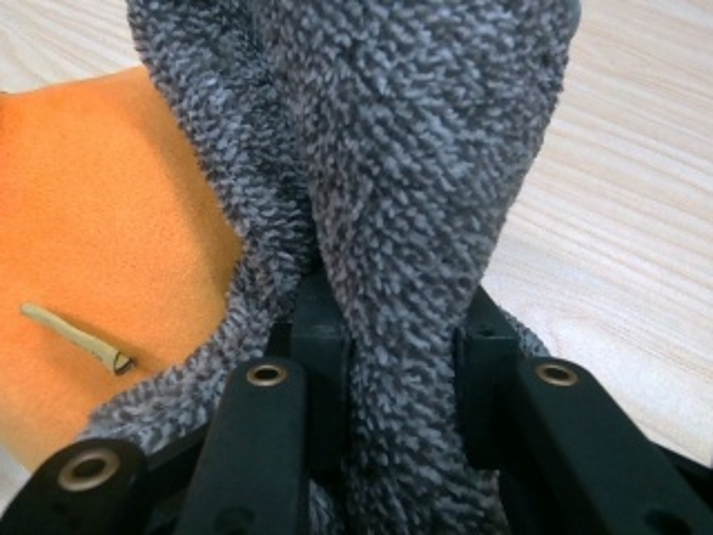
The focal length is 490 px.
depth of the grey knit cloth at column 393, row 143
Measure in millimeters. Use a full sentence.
The estimated depth of the grey knit cloth at column 393, row 143 from the camera is 73 millimeters.

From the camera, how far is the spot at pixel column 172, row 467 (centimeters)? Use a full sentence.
The camera sees the spot at pixel column 172, row 467 at a depth of 6.6 centimeters.

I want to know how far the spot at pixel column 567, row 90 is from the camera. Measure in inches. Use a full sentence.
Looking through the camera, the spot at pixel column 567, row 90 is about 10.2 inches away.

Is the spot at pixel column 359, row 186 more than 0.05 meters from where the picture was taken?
yes

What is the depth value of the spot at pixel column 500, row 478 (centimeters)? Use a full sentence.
In camera coordinates, the spot at pixel column 500, row 478 has a depth of 7.7 centimeters.

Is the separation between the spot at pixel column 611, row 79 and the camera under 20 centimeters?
no

